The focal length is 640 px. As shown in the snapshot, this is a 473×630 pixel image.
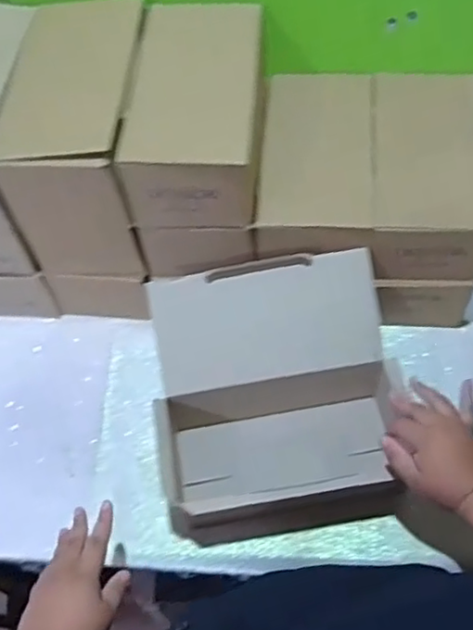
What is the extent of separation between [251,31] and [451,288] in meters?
0.40

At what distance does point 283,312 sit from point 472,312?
29.0 centimetres

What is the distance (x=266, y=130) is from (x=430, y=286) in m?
0.29

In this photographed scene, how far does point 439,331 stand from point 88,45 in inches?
23.32

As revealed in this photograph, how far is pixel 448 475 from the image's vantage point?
0.63 metres

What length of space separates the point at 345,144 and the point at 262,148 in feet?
0.35

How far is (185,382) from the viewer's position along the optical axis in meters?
0.78

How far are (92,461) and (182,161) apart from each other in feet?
1.31

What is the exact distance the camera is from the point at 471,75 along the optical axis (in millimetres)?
876

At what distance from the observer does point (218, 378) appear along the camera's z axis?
79.0 centimetres

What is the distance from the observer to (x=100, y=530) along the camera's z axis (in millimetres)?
653

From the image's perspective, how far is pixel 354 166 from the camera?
32.30 inches

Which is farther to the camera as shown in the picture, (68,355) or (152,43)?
(68,355)

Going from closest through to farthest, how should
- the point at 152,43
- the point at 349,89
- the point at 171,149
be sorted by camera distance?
the point at 171,149, the point at 152,43, the point at 349,89

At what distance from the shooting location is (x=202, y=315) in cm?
77.8

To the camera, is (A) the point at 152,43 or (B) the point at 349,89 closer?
(A) the point at 152,43

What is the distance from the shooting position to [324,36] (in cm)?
89.2

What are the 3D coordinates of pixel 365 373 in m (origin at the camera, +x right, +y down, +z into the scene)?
(0.165, 0.077, 0.797)

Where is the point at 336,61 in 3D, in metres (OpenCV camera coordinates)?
(0.138, -0.341, 0.913)

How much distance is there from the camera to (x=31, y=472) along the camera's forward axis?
0.83 m

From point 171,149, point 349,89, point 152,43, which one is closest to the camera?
point 171,149

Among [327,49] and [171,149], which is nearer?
[171,149]

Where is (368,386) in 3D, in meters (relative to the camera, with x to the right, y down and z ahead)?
(0.170, 0.095, 0.805)
